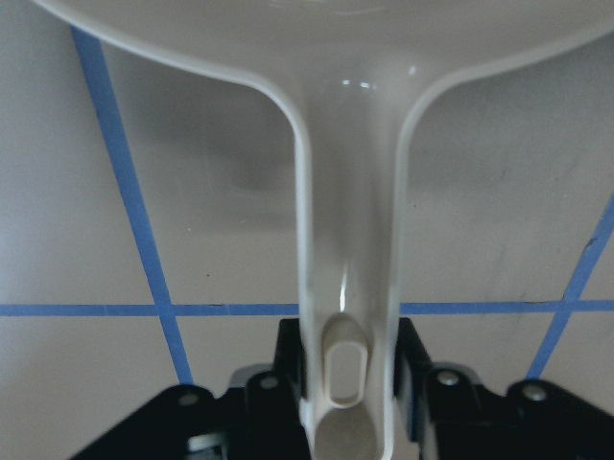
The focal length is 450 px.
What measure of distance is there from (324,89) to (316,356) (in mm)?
93

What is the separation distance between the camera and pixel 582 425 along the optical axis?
0.091 m

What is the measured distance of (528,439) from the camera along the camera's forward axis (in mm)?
95

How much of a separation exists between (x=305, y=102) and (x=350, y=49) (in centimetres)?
2.4

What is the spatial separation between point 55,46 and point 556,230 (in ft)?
0.795

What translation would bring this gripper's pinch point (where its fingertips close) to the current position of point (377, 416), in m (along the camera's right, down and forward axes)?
(0.011, 0.029, 0.003)

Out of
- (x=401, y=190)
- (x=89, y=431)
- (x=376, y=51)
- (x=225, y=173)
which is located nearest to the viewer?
(x=376, y=51)

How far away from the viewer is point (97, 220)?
0.222m

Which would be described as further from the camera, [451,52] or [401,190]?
[401,190]

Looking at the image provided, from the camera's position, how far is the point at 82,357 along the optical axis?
288mm

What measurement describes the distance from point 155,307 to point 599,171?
0.242 m

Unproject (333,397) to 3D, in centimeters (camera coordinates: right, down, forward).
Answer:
(0.7, 6.0, 16.0)

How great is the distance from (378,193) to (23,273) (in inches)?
7.93

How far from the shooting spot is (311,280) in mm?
147

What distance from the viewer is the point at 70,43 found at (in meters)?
0.171

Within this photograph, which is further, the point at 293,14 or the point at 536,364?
the point at 536,364

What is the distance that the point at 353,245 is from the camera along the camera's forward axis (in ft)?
0.539

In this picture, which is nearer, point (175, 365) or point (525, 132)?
point (525, 132)

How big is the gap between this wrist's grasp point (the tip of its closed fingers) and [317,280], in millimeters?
23

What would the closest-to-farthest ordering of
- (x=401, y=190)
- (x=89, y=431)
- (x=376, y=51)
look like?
(x=376, y=51), (x=401, y=190), (x=89, y=431)

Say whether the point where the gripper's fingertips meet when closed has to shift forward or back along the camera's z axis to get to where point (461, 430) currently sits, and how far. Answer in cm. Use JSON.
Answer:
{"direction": "back", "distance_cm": 7.7}

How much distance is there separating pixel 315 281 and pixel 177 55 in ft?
0.312

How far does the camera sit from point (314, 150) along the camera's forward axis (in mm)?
158

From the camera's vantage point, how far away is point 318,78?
0.520 feet

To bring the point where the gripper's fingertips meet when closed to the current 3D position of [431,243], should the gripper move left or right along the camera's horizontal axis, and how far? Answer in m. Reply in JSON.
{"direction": "right", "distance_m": 0.049}

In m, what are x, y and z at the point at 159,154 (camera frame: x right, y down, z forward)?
(-0.069, -0.033, 0.201)

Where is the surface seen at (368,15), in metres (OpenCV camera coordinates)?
(0.019, -0.076, 0.159)
